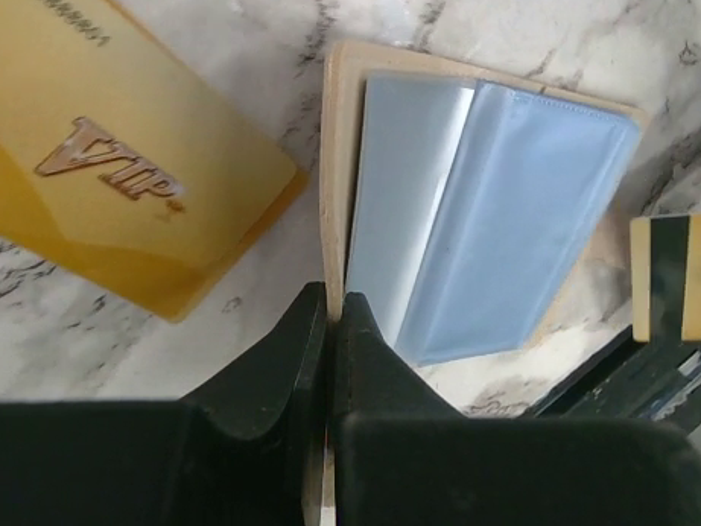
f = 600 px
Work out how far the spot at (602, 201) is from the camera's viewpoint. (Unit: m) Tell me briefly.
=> Roughly 0.204 meters.
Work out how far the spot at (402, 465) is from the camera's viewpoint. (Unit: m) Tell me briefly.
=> Roughly 0.032 meters.
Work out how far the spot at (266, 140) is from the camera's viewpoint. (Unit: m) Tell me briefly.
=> Roughly 0.150 meters.
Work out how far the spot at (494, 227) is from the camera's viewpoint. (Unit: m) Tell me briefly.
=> Roughly 0.187 meters.
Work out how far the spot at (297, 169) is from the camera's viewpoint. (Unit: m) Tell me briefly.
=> Roughly 0.158 meters.
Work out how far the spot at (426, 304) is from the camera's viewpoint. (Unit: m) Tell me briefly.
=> Roughly 0.193 meters.
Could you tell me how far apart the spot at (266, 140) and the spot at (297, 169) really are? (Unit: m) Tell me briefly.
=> Roughly 0.012 meters in a straight line.
